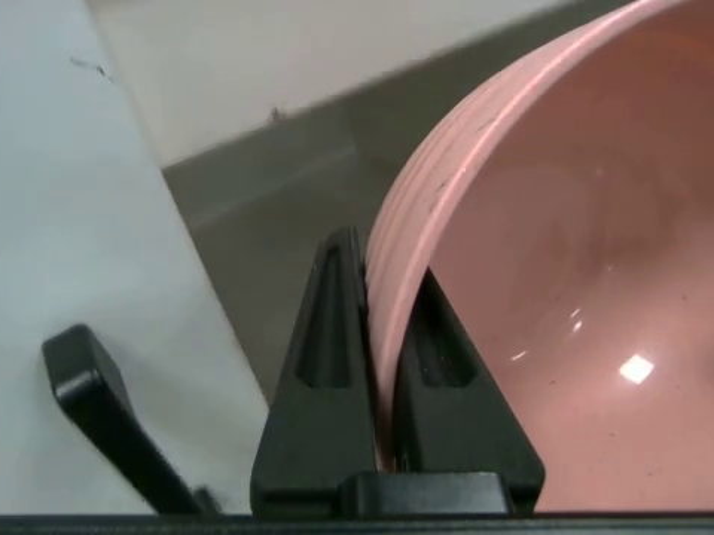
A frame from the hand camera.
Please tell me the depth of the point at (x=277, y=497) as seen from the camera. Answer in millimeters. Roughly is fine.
60 mm

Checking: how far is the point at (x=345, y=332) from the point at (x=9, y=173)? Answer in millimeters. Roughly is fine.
84 mm

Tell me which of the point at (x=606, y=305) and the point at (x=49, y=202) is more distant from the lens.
the point at (x=606, y=305)

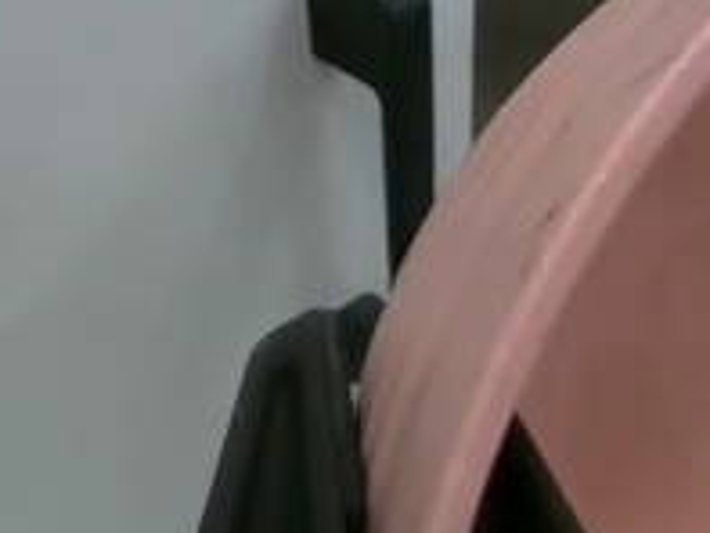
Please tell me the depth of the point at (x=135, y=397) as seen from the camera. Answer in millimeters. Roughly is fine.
236 mm

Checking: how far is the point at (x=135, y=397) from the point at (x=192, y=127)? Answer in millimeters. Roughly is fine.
56 mm

